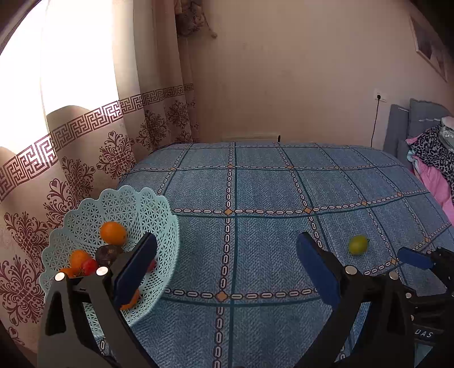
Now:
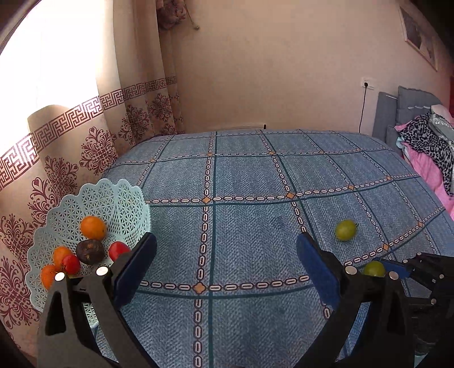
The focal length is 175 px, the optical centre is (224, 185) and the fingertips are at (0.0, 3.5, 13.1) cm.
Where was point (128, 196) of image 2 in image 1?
[152, 205]
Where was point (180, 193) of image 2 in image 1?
[202, 204]
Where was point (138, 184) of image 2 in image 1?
[159, 192]
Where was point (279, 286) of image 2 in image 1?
[295, 296]
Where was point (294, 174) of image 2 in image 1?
[311, 189]
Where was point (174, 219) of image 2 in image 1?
[197, 229]
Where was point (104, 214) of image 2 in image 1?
[125, 220]
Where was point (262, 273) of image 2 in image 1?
[280, 283]
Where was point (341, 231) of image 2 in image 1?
[353, 246]
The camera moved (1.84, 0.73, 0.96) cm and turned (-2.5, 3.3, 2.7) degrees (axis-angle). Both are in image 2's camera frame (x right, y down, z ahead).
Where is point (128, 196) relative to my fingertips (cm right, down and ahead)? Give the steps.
Match in image 1: (152, 205)
Lens distortion: too large to triangulate
Estimated depth: about 21.1 cm
Right of the camera: about -13.0 cm
Down from the camera: about 1.5 cm
From the fingertips = (right, down, depth) - fingertips = (-13.0, 1.5, 21.1) - (0.0, 3.5, 13.1) = (-13.0, -2.0, 8.0) cm
Between the fingers? no
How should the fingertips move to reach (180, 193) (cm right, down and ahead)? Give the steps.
Match in image 1: (202, 204)
Lens distortion: small
With the camera's turn undone = (202, 204) rotated by (2.5, -3.3, -2.7) degrees = (193, 198)
Shift in x = 193 - 180 = 13 px
Pixels from centre = 193 - 224 = -31 px
Depth = (focal length * move right - pixels from centre * move ahead) / shift = (175 * 1.84 - (-31) * 0.96) / 13 = (322 - (-29.76)) / 13 = 351.76 / 13 = 27.1 cm
Right of the camera: about -7.0 cm
Down from the camera: about 1.3 cm
From the fingertips = (right, down, depth) - fingertips = (-7.0, 1.3, 27.1) - (0.0, 3.5, 13.1) = (-7.0, -2.2, 14.0) cm
Between the fingers? no
